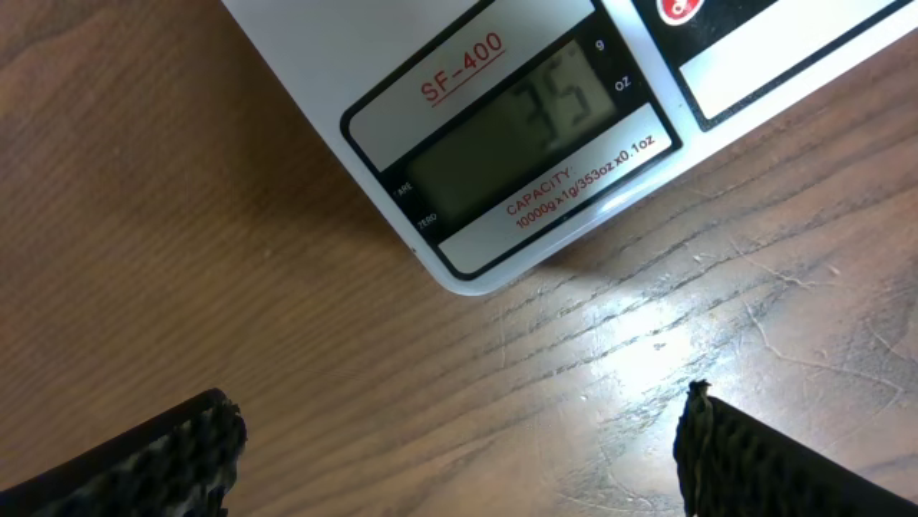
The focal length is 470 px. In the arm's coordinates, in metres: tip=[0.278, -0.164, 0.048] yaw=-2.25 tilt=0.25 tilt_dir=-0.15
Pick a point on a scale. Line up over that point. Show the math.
Scale: pixel (508, 114)
Going straight down, the gripper lands at: (483, 321)
Error right in the image: about 0.007 m
Error up in the image: about 0.063 m
Image right, in the arm's axes = (cos(yaw), sin(yaw)) = (cos(-2.25), sin(-2.25)) = (-0.628, -0.778)
Image up, in the arm's axes = (-sin(yaw), cos(yaw)) = (0.778, -0.628)
Move = error right * image right + error up * image up = 0.007 * (-0.628, -0.778) + 0.063 * (0.778, -0.628) = (0.045, -0.045) m
Goal = tip + move = (0.278, -0.164) + (0.045, -0.045) = (0.323, -0.209) m
Length of the move = sqrt(0.045^2 + (-0.045)^2) = 0.064 m
Lined up to begin with (within 0.02 m)? 0.064 >= 0.02, so no
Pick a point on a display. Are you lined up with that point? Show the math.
Display: pixel (555, 105)
Going straight down, the gripper lands at: (483, 321)
Error right in the image: about 0.018 m
Error up in the image: about 0.065 m
Image right, in the arm's axes = (cos(yaw), sin(yaw)) = (cos(-2.25), sin(-2.25)) = (-0.628, -0.778)
Image up, in the arm's axes = (-sin(yaw), cos(yaw)) = (0.778, -0.628)
Move = error right * image right + error up * image up = 0.018 * (-0.628, -0.778) + 0.065 * (0.778, -0.628) = (0.039, -0.055) m
Goal = tip + move = (0.278, -0.164) + (0.039, -0.055) = (0.317, -0.219) m
Length of the move = sqrt(0.039^2 + (-0.055)^2) = 0.067 m
Lined up (within 0.02 m)? 0.067 >= 0.02, so no
